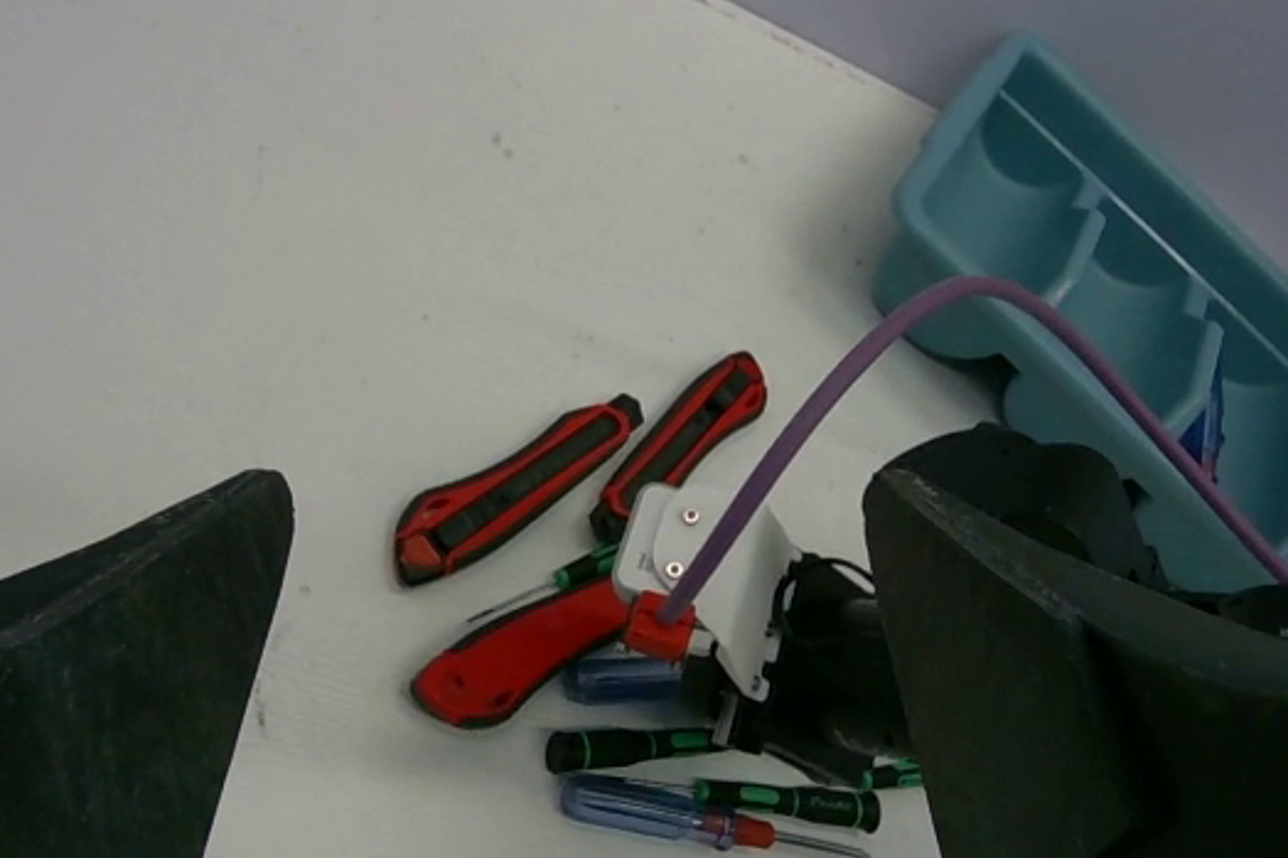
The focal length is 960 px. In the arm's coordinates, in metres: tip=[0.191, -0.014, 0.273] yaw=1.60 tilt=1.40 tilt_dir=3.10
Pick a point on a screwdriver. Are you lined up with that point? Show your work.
Screwdriver: pixel (603, 802)
Going straight down, the gripper lands at: (303, 748)
Offset right in the picture ≈ 0.127 m
Offset up in the picture ≈ -0.015 m
Picture right, in the arm's axes = (cos(yaw), sin(yaw)) = (cos(1.60), sin(1.60)) = (-0.029, 1.000)
Picture up, in the arm's axes = (-sin(yaw), cos(yaw)) = (-1.000, -0.029)
Move = offset right · picture right + offset up · picture up = 0.127 · (-0.029, 1.000) + (-0.015) · (-1.000, -0.029) = (0.011, 0.127) m
Target = tip + move = (0.191, -0.014) + (0.011, 0.127) = (0.202, 0.113) m
Distance to move = √(0.011² + 0.127²) = 0.127 m
Lined up (within 0.02 m)? 0.127 ≥ 0.02, so no
